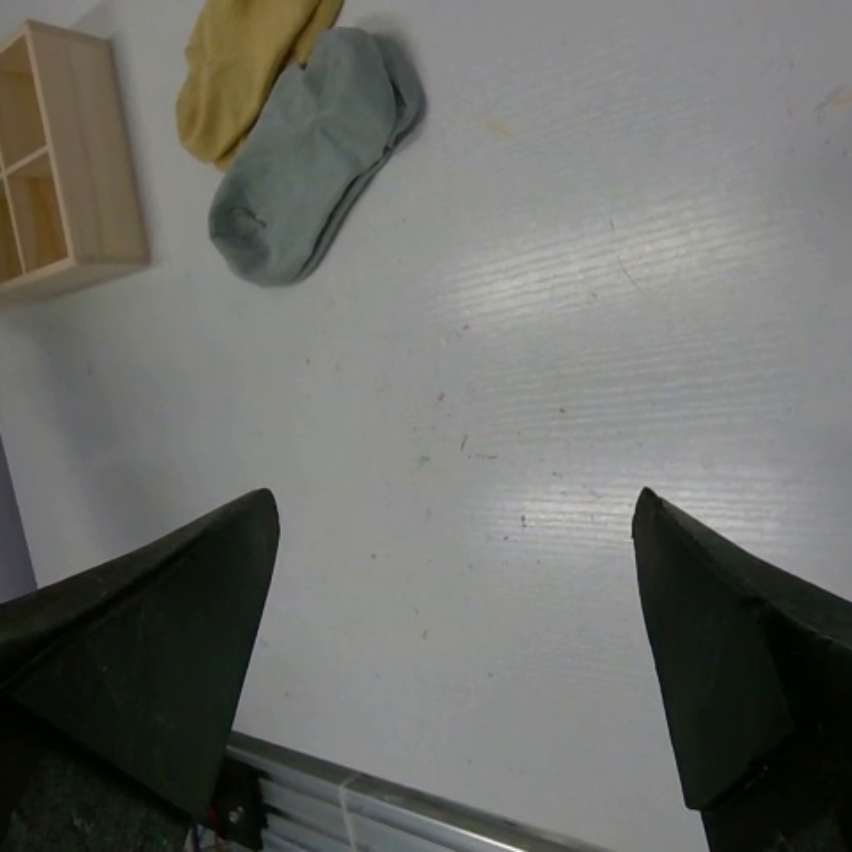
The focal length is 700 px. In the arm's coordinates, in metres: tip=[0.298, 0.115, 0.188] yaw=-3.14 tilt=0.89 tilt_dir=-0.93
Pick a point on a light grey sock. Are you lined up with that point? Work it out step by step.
Light grey sock: at (334, 116)
Where the gripper would land if it went straight down: (725, 396)
Error right in the image ≈ -0.199 m
Error up in the image ≈ 0.130 m
Image right, in the arm's axes = (cos(yaw), sin(yaw)) = (cos(-3.14), sin(-3.14)) = (-1.000, -0.002)
Image up, in the arm's axes = (-sin(yaw), cos(yaw)) = (0.002, -1.000)
Move = error right × image right + error up × image up = -0.199 × (-1.000, -0.002) + 0.130 × (0.002, -1.000) = (0.199, -0.130) m
Target = tip + move = (0.298, 0.115) + (0.199, -0.130) = (0.497, -0.015) m
Length of the move = √(0.199² + (-0.130)²) = 0.238 m
Lined up (within 0.02 m)? 0.238 ≥ 0.02, so no
